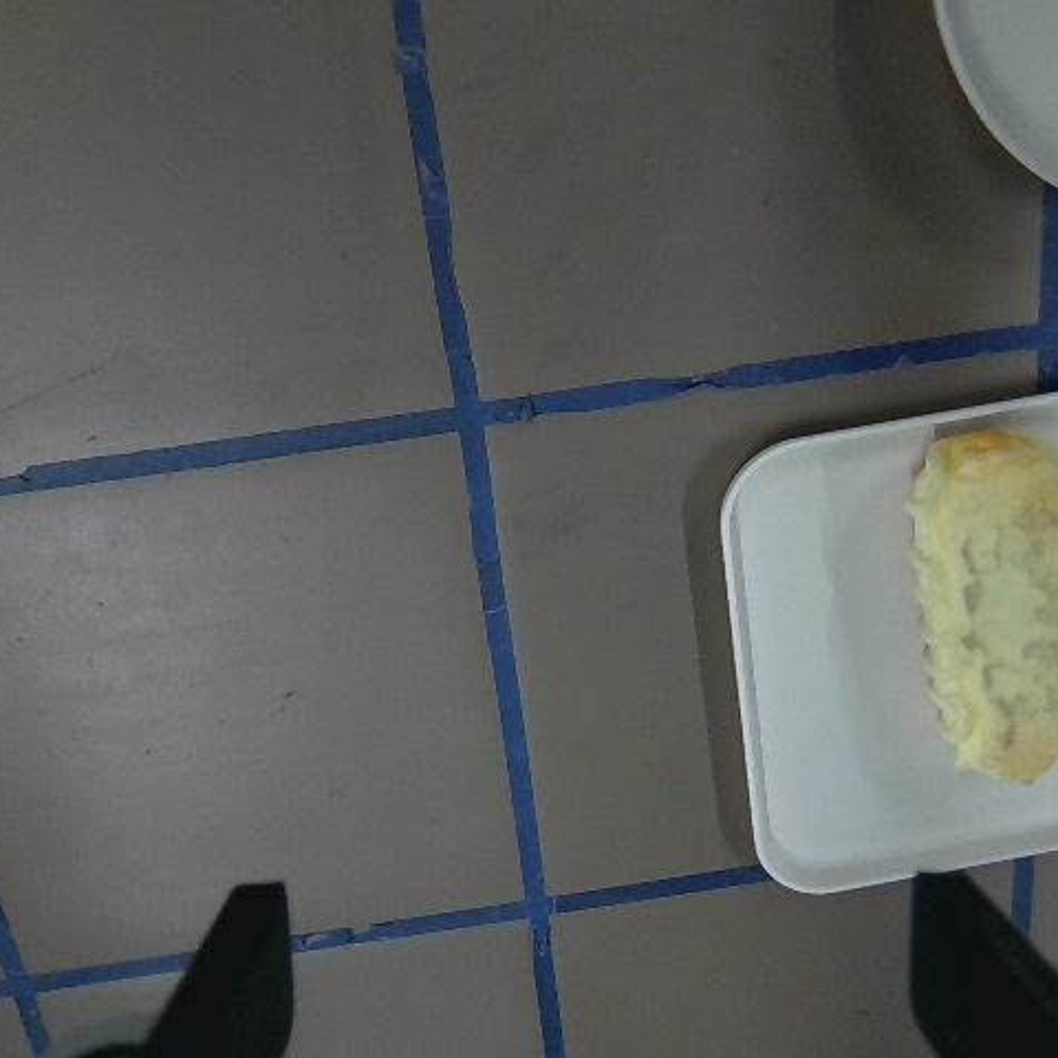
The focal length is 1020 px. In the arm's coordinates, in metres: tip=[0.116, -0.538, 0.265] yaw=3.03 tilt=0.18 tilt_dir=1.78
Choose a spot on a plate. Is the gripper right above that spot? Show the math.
Plate: pixel (858, 794)
Where the gripper would land: (510, 501)
Offset right in the picture ≈ 0.159 m
Offset up in the picture ≈ -0.147 m
Picture right, in the arm's axes = (cos(yaw), sin(yaw)) = (cos(3.03), sin(3.03)) = (-0.994, 0.111)
Picture up, in the arm's axes = (-sin(yaw), cos(yaw)) = (-0.111, -0.994)
Move = offset right × picture right + offset up × picture up = 0.159 × (-0.994, 0.111) + (-0.147) × (-0.111, -0.994) = (-0.142, 0.164) m
Target = tip + move = (0.116, -0.538) + (-0.142, 0.164) = (-0.026, -0.374) m
Length of the move = √((-0.142)² + 0.164²) = 0.217 m
Lined up (within 0.02 m)? 0.217 ≥ 0.02, so no
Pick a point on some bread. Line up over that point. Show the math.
Bread: pixel (1006, 578)
Where the gripper would land: (510, 501)
Offset right in the picture ≈ 0.192 m
Offset up in the picture ≈ -0.028 m
Picture right, in the arm's axes = (cos(yaw), sin(yaw)) = (cos(3.03), sin(3.03)) = (-0.994, 0.111)
Picture up, in the arm's axes = (-sin(yaw), cos(yaw)) = (-0.111, -0.994)
Move = offset right × picture right + offset up × picture up = 0.192 × (-0.994, 0.111) + (-0.028) × (-0.111, -0.994) = (-0.188, 0.049) m
Target = tip + move = (0.116, -0.538) + (-0.188, 0.049) = (-0.072, -0.489) m
Length of the move = √((-0.188)² + 0.049²) = 0.194 m
Lined up before the move (within 0.02 m)? 0.194 ≥ 0.02, so no
